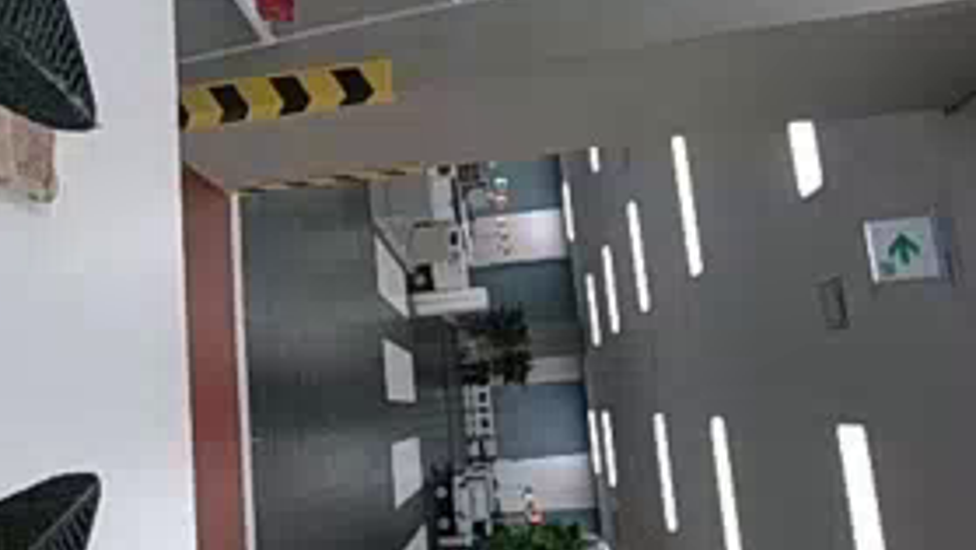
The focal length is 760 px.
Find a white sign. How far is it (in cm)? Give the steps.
Location: (904, 253)
Opposite edges: (870, 252), (940, 247)
Apparent size = sqrt((940 - 870)**2 + (252 - 247)**2) = 70 px
True size ~ 23.9 cm
Depth = focal length * true size / apparent size = 760 * 23.9 / 70 = 259.5 cm
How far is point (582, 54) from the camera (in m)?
2.093
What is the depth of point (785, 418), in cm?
458.6
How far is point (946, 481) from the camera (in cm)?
291.6
